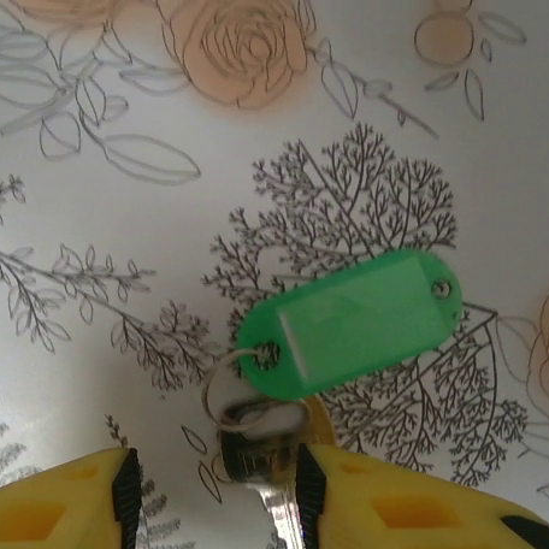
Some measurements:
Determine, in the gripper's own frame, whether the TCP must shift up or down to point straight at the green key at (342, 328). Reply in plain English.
To aim directly at the green key at (342, 328), the end effector must shift, in its own frame, up.
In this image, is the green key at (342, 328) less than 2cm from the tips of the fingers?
No
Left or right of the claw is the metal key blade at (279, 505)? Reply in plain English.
To grasp the metal key blade at (279, 505), the jaws have to slide right.
